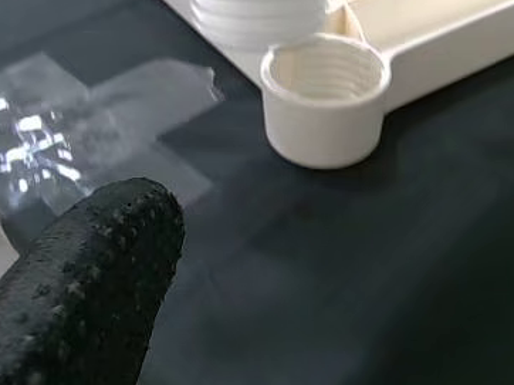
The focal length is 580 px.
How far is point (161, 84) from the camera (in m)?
0.284
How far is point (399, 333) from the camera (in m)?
0.190
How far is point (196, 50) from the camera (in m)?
0.309
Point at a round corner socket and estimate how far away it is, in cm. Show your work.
Pixel: (347, 104)
Edge pixels: (325, 34), (325, 168)
Apparent size = 168 - 34 = 134 px
True size ≈ 5.8 cm
Depth = focal length * true size / apparent size = 580 * 5.8 / 134 = 25.1 cm
